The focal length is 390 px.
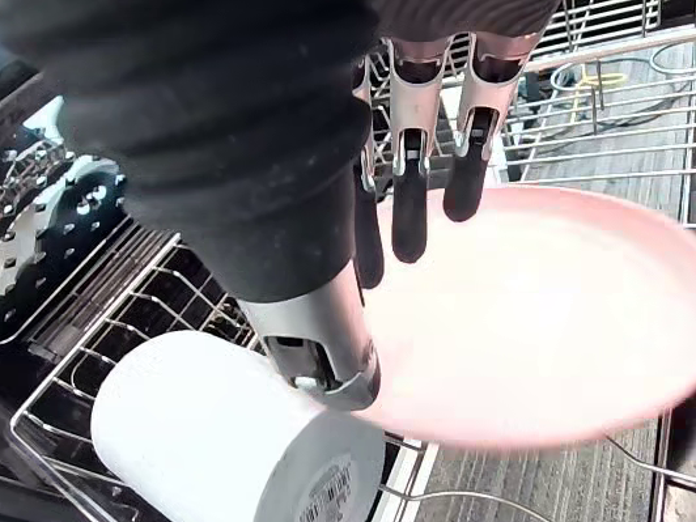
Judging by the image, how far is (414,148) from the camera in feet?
0.465

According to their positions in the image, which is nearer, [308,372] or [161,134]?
[161,134]

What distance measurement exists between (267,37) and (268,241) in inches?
1.05

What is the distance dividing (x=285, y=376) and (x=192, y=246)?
0.124 ft

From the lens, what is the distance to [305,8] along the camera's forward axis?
1.80 inches

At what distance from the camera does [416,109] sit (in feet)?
0.431

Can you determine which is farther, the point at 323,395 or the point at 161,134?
the point at 323,395

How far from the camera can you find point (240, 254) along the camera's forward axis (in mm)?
62

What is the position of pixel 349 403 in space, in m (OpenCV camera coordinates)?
(0.001, 0.034, 0.092)

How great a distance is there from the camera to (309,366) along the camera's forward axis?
0.272ft

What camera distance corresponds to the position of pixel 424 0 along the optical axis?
0.239 ft

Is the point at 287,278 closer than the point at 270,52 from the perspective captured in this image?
No

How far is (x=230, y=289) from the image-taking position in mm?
69

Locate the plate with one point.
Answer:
(568, 326)

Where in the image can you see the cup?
(216, 444)

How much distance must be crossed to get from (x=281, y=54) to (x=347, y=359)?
0.057m

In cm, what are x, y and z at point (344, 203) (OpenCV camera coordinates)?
(0.0, -0.9, 6.4)

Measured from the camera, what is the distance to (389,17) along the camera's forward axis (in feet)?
0.248

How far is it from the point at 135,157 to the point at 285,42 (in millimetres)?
23
